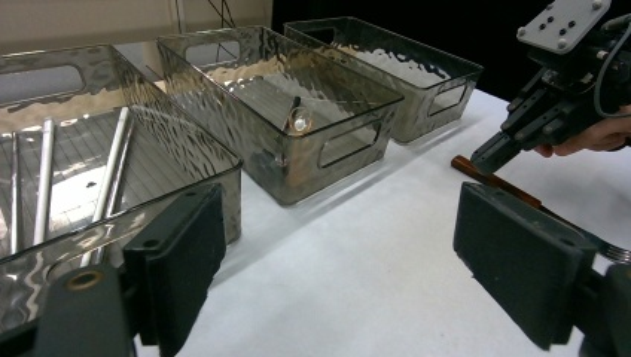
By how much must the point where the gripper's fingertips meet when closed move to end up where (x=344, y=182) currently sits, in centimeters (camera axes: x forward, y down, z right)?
(22.1, -0.4, 2.1)

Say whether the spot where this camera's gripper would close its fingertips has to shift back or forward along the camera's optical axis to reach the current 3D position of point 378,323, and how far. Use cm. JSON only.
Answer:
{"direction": "forward", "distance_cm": 10.8}

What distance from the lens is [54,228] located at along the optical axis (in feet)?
0.806

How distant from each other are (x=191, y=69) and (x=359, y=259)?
25.3 centimetres

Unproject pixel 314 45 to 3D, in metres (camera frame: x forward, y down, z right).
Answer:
(0.453, -0.188, -0.001)

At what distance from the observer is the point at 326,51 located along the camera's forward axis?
0.437m

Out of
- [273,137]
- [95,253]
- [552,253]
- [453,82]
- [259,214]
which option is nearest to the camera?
[552,253]

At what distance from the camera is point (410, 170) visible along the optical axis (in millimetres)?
365

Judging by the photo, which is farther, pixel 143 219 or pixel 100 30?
pixel 100 30

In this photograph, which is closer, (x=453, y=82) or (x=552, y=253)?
(x=552, y=253)

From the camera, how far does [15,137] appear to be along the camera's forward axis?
32.4 centimetres

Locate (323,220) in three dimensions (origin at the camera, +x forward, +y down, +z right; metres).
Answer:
(0.289, 0.038, 0.007)

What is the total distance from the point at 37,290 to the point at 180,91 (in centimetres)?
27.1

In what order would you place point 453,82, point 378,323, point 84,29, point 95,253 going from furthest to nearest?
point 84,29
point 453,82
point 378,323
point 95,253

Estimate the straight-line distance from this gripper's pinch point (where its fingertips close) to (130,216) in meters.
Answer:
0.126

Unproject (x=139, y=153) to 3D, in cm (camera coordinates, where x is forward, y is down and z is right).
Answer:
(32.7, -2.5, -17.9)

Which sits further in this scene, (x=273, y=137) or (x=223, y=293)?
(x=273, y=137)

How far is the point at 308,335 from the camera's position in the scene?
210 millimetres

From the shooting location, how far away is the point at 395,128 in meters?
0.400

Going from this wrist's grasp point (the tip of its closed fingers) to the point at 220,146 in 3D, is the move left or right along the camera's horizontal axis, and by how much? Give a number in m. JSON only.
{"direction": "left", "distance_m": 0.078}

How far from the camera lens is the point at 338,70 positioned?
38.3cm

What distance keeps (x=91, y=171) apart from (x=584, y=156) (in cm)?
59.1

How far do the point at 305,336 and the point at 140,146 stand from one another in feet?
0.841

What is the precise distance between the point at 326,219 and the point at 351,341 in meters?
0.108

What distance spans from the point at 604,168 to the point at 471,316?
341mm

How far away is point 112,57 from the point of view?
13.73 inches

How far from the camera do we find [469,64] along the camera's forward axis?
446 millimetres
